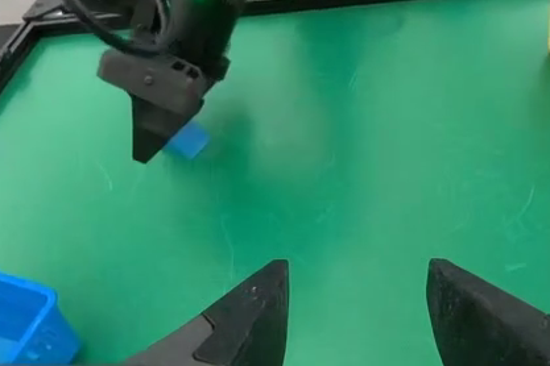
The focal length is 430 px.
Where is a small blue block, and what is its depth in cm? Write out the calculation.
Location: (190, 140)
Opposite edges: (178, 153), (202, 128)
Span in the image = √((202 - 178)² + (153 - 128)²) = 35 px
Real span ≈ 3.2 cm
Depth = focal length · real span / span in the image = 430 · 3.2 / 35 = 39.3 cm
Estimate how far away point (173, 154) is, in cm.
37.6
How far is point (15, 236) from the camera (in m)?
0.342
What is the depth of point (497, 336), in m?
0.072
